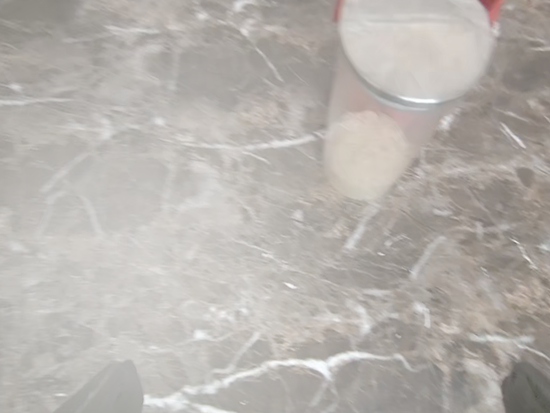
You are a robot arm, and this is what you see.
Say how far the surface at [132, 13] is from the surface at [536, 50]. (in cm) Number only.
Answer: 38.3
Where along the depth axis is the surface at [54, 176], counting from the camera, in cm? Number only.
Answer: 31.5
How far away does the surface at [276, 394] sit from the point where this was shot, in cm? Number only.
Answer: 26.6
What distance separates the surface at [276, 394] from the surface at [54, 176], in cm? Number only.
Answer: 23.0
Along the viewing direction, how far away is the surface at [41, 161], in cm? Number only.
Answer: 31.8
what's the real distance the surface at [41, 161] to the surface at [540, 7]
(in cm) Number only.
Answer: 47.4
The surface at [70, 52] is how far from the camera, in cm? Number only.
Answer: 34.3
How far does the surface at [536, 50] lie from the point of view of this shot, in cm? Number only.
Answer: 31.9
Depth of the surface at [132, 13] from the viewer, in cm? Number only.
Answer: 34.9
